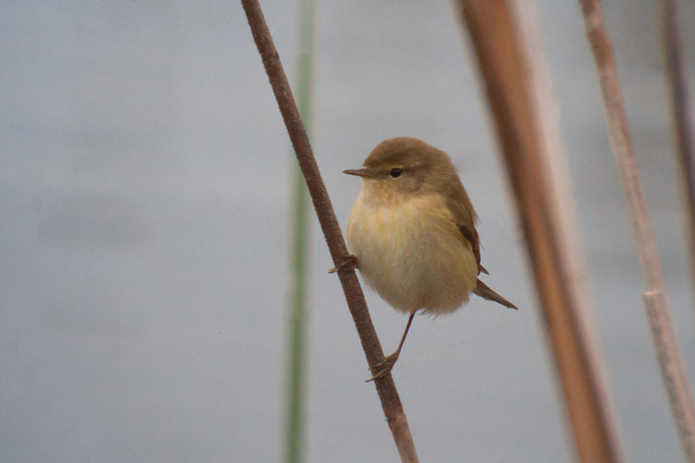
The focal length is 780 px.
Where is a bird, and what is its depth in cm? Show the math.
Position in the image: (415, 234)
Edge pixels: (396, 138), (431, 314)
Size in pixels = sqrt((431 - 396)^2 + (314 - 138)^2) = 179 px
True size ≈ 6.5 cm
Distance = focal length * true size / size in pixels = 780 * 6.5 / 179 = 28.3 cm
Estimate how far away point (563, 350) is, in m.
0.150
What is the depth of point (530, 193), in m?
0.146
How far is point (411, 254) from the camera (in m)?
0.276
